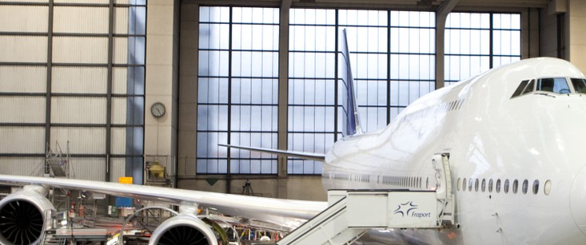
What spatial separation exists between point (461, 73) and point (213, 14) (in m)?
13.8

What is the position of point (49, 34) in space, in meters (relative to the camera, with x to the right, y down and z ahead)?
(-11.07, -3.99, 40.10)

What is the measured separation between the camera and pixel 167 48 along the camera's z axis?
40.9 m

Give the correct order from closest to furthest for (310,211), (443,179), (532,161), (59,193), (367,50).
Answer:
(532,161), (443,179), (310,211), (59,193), (367,50)

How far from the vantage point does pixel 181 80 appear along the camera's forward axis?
4565 centimetres

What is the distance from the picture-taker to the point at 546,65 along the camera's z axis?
1353cm

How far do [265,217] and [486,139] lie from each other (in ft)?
36.3

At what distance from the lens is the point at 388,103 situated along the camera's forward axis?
152 ft

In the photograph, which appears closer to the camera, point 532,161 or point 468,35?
point 532,161

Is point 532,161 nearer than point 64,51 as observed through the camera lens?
Yes

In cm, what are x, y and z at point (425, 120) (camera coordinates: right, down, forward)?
(288, -6, 1833)

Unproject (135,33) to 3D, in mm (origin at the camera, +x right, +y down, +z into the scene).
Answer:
(-7330, -4171, 40805)

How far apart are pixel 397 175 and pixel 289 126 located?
2697 centimetres

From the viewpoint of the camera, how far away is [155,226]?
80.5 ft

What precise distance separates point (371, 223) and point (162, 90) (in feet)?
93.3

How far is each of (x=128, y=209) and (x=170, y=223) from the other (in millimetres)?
17990

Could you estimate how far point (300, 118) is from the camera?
46.0 metres

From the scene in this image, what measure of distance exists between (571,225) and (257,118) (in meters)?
35.4

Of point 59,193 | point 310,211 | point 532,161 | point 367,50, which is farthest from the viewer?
point 367,50

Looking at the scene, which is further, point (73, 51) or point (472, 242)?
point (73, 51)

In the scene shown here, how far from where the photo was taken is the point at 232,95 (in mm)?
45901

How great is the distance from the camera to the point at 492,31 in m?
46.7

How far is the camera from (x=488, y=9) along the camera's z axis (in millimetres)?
46619
